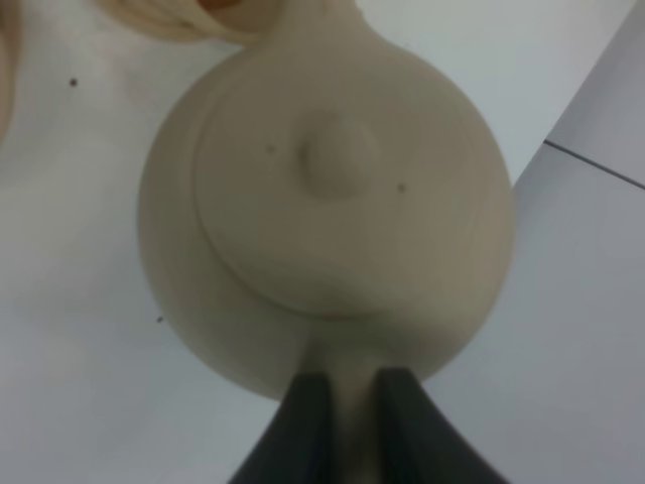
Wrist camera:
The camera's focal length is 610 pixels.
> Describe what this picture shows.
A close view of a rounded tan object with a small knob on top, resting on a pale surface, with dark gripper fingers at the bottom edge and parts of other tan objects at the top left.
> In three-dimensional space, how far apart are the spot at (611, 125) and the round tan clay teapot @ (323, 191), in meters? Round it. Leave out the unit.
0.37
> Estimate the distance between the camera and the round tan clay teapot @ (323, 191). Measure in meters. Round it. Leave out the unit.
0.16
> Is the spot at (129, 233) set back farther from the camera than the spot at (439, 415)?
yes
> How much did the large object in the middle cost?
Can't tell from the photo.
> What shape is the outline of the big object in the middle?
Roughly round.
